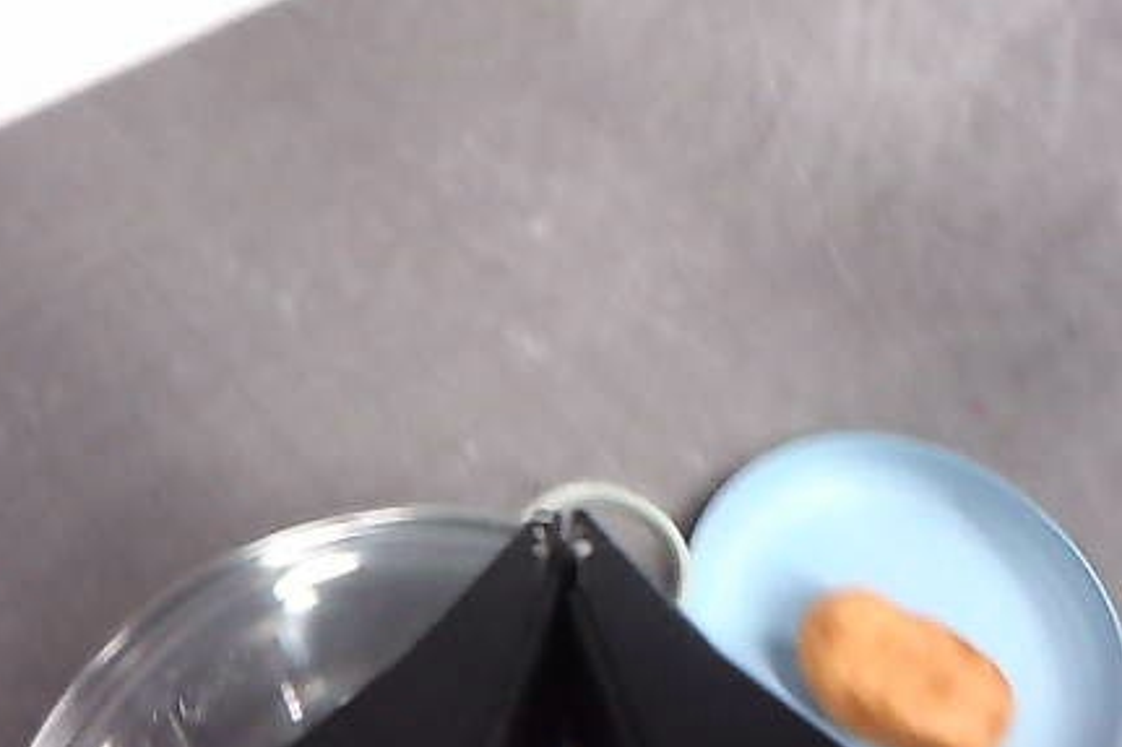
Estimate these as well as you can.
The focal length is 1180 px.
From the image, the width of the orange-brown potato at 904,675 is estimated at 6.0 centimetres.
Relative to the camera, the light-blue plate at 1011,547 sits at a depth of 58.1 centimetres.
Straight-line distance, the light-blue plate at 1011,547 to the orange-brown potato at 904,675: 12.5 centimetres.
